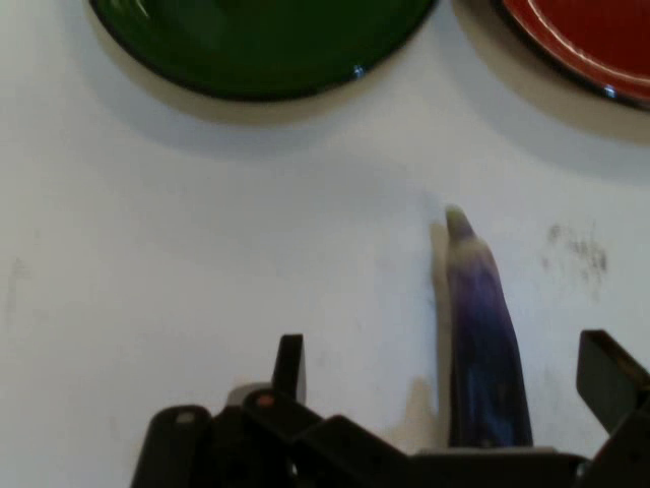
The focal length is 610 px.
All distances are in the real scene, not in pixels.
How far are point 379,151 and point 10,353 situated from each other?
23.6 cm

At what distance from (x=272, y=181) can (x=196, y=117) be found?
0.201 ft

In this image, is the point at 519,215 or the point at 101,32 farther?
the point at 101,32

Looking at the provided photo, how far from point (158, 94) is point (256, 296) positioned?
137 millimetres

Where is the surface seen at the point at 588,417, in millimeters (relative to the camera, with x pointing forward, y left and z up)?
(321, -136, -90)

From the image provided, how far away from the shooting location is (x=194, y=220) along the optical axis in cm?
35.4

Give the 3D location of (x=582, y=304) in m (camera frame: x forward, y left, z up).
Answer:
(0.333, -0.138, -0.033)

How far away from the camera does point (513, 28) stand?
341mm

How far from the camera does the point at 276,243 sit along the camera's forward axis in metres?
0.349

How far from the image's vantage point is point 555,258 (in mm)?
339

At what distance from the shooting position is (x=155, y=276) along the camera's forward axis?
1.145ft

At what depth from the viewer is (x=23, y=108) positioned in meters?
0.373

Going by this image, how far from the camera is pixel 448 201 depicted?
34.9 cm

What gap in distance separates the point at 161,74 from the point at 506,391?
247 mm

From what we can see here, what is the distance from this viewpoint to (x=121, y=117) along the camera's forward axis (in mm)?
369

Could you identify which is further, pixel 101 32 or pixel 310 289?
pixel 101 32

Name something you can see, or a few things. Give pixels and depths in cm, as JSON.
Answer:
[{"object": "eggplant", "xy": [486, 347], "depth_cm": 29.9}]

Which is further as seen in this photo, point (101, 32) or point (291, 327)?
point (101, 32)
